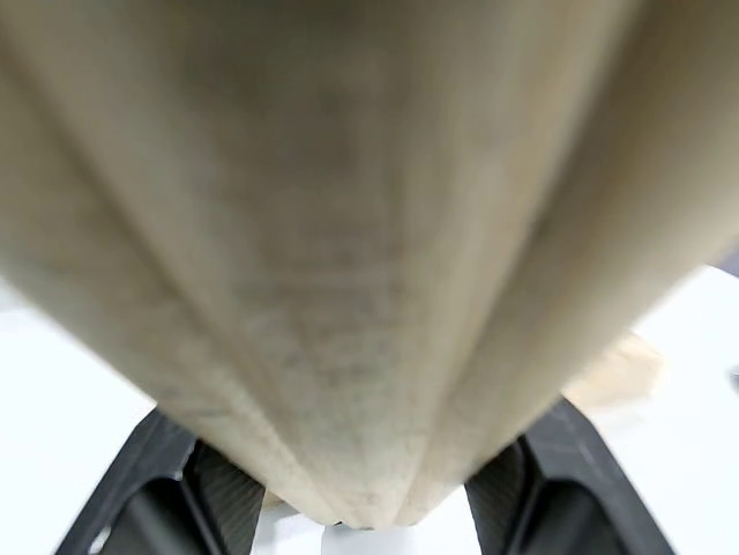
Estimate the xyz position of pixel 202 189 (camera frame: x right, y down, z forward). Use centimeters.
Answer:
(-1.7, -1.1, 3.7)

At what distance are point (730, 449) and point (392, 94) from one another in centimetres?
24.5

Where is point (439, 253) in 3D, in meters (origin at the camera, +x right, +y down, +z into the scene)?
(0.008, -0.005, 0.040)

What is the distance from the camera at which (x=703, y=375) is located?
21.0 cm

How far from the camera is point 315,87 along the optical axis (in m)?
0.03

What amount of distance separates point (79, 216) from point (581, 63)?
0.05 meters

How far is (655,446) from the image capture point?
0.564 ft

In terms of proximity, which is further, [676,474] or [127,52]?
[676,474]

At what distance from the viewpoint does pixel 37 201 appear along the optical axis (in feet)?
0.12

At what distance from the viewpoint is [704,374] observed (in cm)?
21.1

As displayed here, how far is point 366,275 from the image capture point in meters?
0.04

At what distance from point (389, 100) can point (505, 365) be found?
0.04 m

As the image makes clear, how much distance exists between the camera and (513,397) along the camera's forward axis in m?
0.05

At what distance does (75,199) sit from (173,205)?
10 mm

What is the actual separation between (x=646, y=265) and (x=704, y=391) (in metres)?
0.23

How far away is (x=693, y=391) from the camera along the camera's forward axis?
0.20 meters

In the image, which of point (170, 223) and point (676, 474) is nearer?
point (170, 223)

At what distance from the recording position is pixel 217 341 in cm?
4.9

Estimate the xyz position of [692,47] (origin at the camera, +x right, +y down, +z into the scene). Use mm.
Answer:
(29, -22, 30)

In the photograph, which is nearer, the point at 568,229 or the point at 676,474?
the point at 568,229
